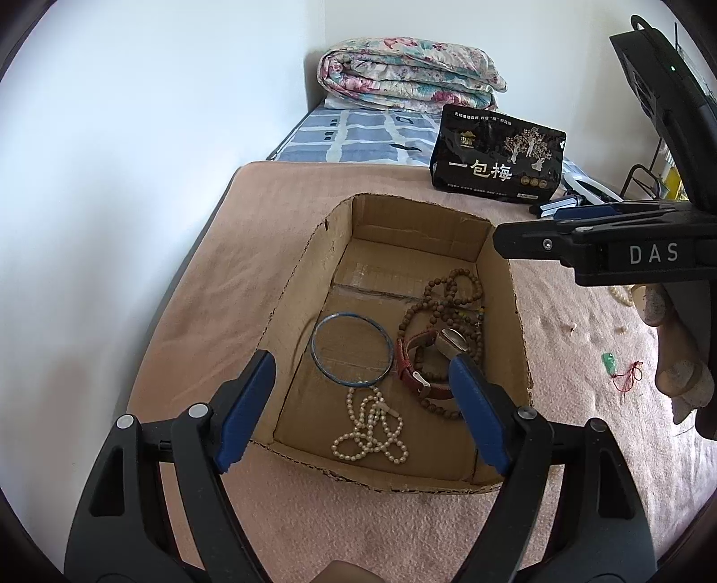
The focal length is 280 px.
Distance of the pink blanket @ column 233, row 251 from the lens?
31.6 cm
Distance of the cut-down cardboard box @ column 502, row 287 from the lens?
22.5 cm
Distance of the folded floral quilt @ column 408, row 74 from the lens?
80.4 cm
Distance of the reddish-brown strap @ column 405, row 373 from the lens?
19.0 cm
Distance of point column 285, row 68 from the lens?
58.9 cm
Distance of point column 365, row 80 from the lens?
81.4 cm
